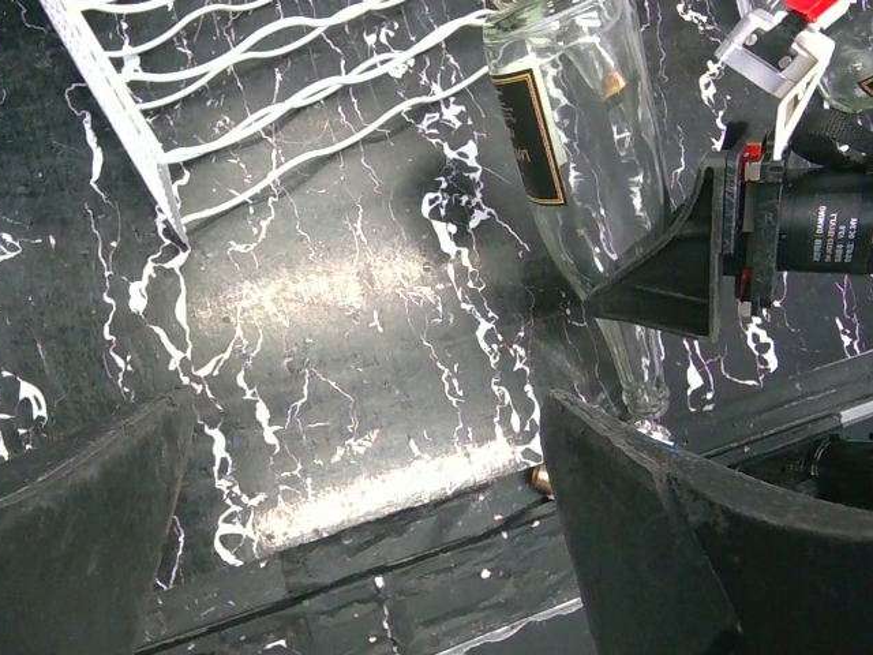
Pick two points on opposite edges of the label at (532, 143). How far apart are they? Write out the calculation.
Physical span ≈ 7.7 cm
Opposite edges: (512, 72), (550, 203)
Span in pixels = sqrt((550 - 512)^2 + (203 - 72)^2) = 136 px
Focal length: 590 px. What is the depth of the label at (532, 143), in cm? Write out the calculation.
Depth = focal length * physical span / span in pixels = 590 * 7.7 / 136 = 33.4 cm
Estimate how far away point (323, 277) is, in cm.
41.4
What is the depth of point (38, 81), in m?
0.384
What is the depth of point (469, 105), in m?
0.458
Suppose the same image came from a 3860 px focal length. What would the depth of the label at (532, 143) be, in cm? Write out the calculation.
Depth = focal length * physical span / span in pixels = 3860 * 7.7 / 136 = 218.5 cm
